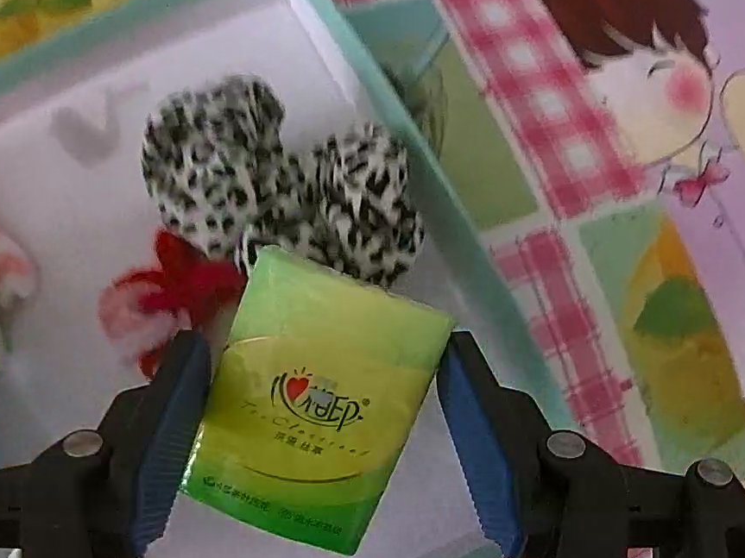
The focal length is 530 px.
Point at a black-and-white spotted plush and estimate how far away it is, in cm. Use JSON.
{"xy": [282, 182], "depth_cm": 15.8}
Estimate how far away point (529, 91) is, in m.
0.20
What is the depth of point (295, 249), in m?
0.15
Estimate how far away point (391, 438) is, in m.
0.10
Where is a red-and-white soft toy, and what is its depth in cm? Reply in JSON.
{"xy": [170, 294], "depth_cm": 15.6}
